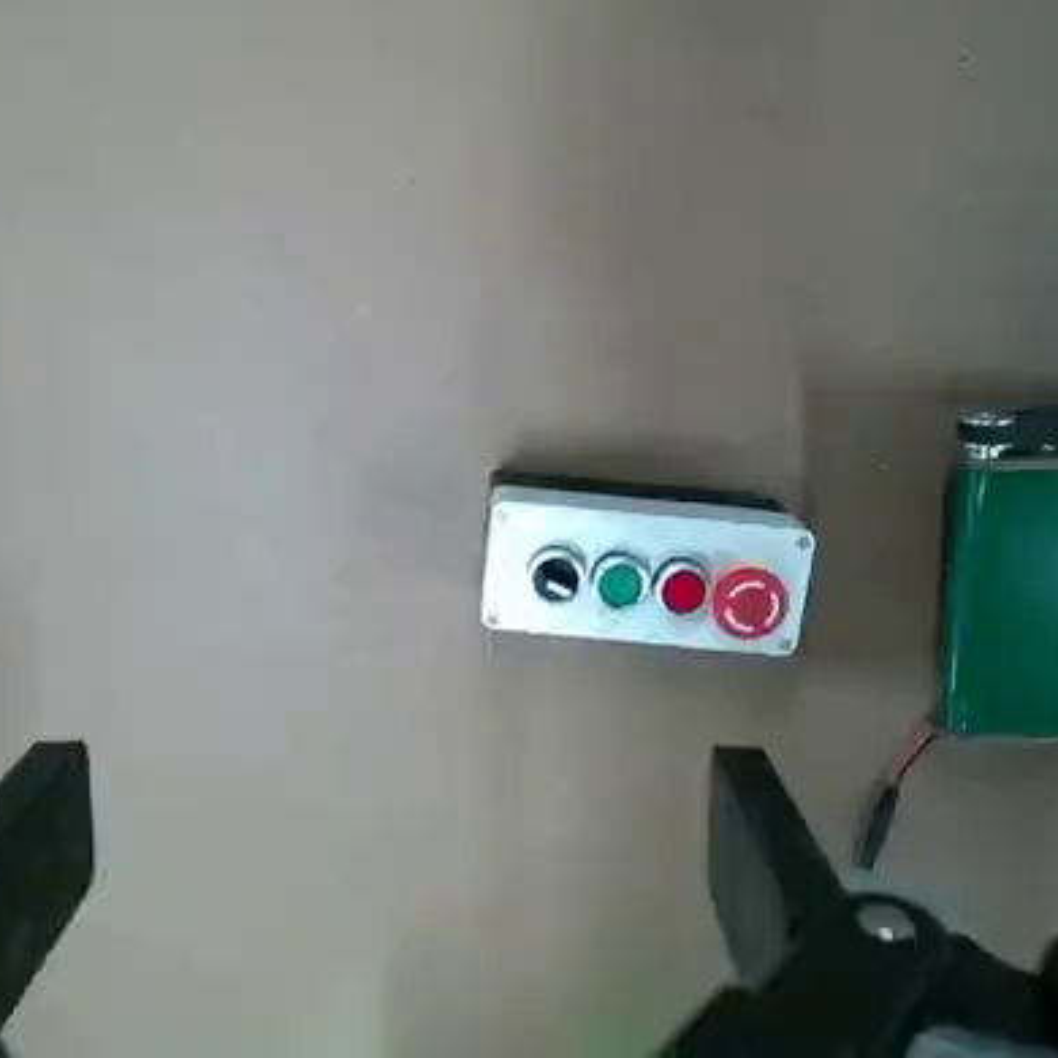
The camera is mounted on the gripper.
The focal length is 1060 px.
Quick one: the red button at 750,598 wider than 0.95 inches? Reply YES or NO. YES
In camera terms, the target is the red button at 750,598: what left/right, up/down and forward/back move should the green button at 617,576 make to get there? [inches] Roughly is fine. right by 3, then down by 0, then back by 0
